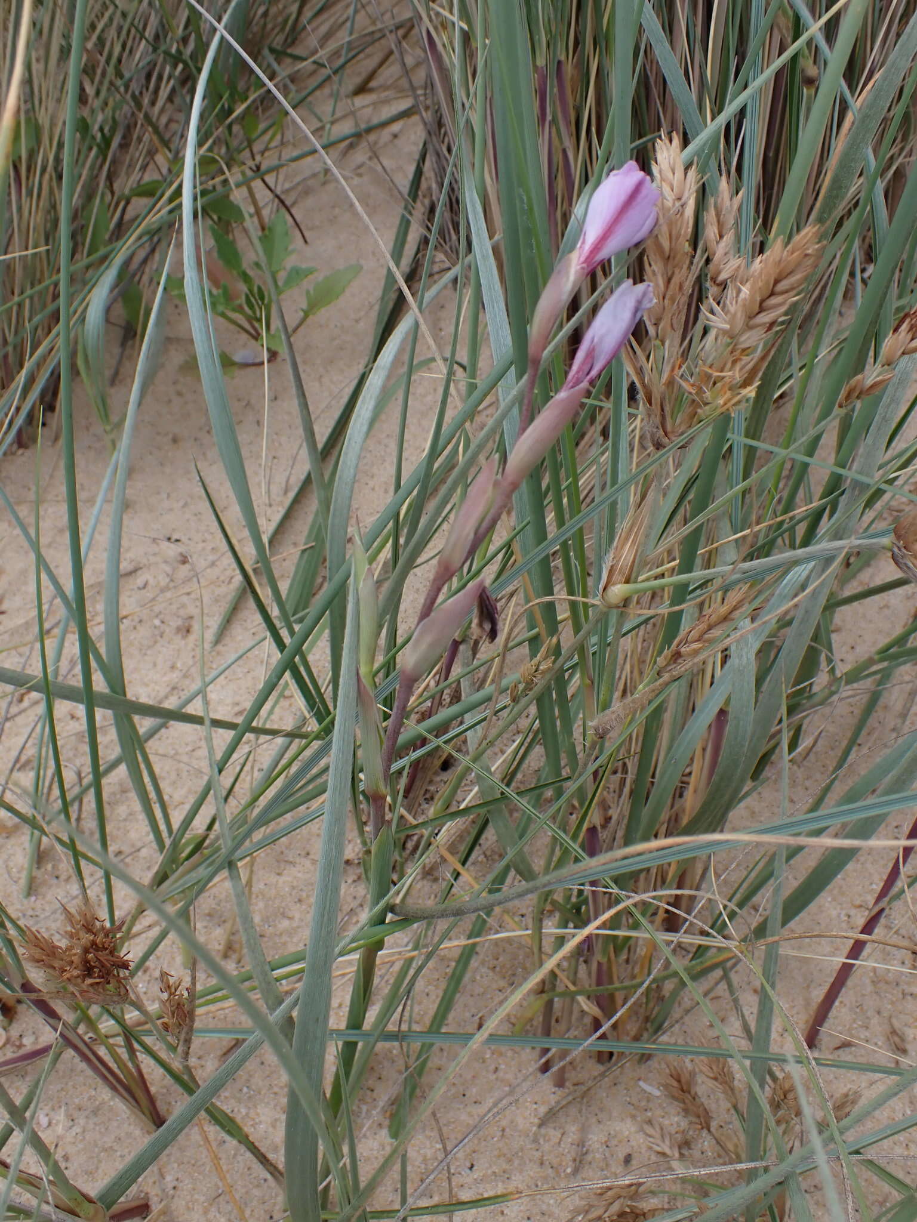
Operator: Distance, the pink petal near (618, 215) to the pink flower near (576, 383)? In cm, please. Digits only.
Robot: 4.3
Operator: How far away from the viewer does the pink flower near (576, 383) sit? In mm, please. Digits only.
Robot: 325
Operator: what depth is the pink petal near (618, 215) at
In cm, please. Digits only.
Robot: 32.0
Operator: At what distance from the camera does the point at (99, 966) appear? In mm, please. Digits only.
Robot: 429
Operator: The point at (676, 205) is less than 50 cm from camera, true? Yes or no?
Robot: Yes.
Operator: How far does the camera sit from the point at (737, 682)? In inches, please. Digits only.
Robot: 18.4
